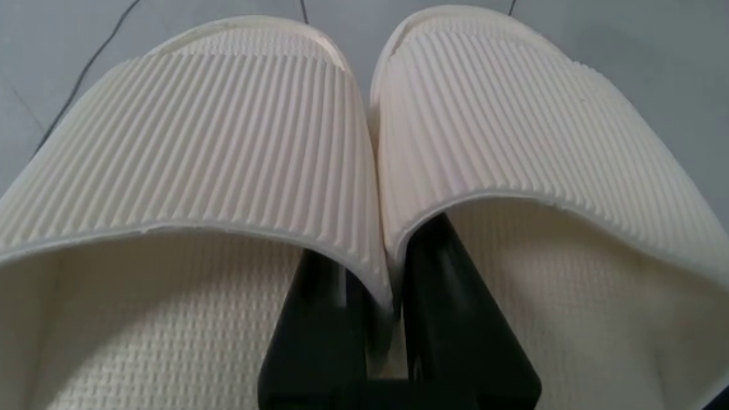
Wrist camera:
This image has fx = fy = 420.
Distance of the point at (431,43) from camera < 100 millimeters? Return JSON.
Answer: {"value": false}
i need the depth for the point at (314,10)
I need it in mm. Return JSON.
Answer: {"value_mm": 502}
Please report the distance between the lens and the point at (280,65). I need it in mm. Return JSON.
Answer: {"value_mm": 132}
